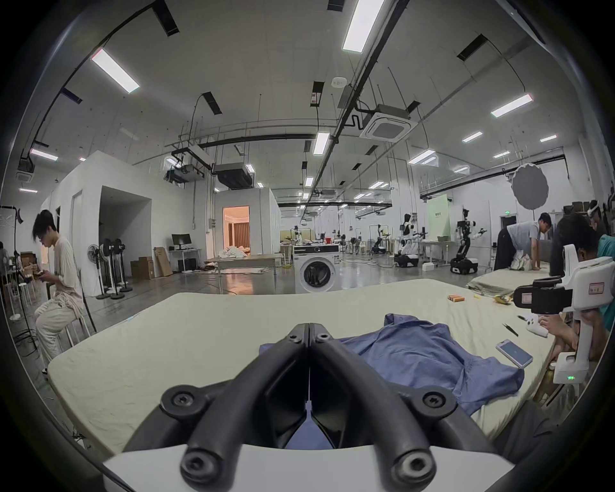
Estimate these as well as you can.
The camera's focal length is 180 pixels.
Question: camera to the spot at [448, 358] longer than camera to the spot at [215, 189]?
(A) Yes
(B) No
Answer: B

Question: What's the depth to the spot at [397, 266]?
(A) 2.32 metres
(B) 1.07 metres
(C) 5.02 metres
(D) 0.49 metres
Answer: C

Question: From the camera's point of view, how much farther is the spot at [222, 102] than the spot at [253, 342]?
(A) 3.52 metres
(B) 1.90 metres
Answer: A

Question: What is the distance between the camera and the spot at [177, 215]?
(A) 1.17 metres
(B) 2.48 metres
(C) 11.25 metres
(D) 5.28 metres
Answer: D

